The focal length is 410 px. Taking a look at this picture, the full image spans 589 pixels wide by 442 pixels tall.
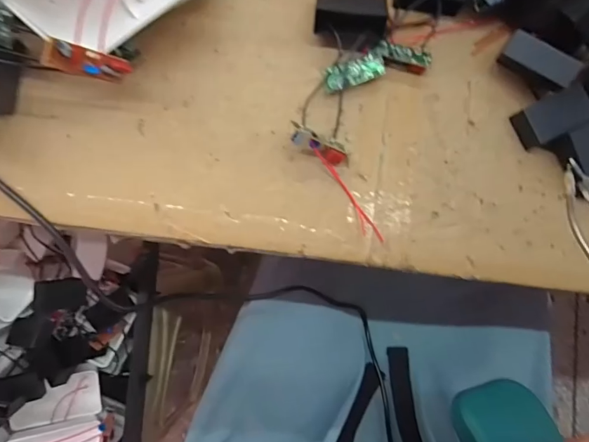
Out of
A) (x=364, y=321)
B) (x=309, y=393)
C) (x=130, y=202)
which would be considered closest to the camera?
(x=130, y=202)

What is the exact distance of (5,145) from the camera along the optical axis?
266 mm

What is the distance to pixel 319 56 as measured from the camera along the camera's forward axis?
290mm

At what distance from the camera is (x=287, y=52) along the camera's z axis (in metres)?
0.29

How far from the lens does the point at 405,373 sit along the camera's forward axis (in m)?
0.49

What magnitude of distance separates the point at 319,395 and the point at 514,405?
21.2cm

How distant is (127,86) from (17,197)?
0.326 feet

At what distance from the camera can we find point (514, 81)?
0.30 m

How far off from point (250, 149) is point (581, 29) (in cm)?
22.6

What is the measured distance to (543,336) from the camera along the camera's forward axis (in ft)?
1.46

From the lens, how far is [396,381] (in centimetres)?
48.7

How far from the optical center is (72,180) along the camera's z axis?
0.27 metres

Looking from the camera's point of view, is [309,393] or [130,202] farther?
[309,393]

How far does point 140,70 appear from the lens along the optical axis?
0.28 m

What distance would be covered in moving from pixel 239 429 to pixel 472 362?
264 millimetres

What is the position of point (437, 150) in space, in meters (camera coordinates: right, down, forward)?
(0.101, -0.050, 0.292)

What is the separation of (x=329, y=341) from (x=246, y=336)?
102mm

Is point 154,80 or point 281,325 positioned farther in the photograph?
point 281,325

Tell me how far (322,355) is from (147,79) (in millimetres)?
343

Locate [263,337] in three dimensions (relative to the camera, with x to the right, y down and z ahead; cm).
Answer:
(-3.4, 12.8, 45.3)

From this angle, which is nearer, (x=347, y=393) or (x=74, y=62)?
(x=74, y=62)

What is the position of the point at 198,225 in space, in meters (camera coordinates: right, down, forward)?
(-0.063, 0.003, 0.269)

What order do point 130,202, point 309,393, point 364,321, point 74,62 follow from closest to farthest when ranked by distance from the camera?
point 74,62 → point 130,202 → point 309,393 → point 364,321
